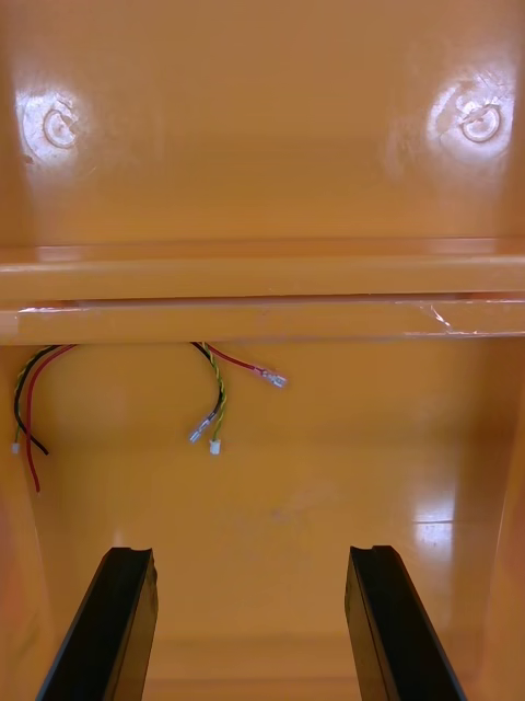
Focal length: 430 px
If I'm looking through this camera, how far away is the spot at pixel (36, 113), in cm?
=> 20.8 cm or so.
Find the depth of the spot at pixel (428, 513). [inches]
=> Roughly 10.9 in from the viewpoint.
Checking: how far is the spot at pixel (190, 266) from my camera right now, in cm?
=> 16.9 cm.
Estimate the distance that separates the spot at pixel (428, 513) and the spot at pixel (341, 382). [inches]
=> That's roughly 4.3 in.
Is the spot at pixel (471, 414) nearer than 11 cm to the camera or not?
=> nope
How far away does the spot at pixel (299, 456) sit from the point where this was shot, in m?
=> Maybe 0.263 m.
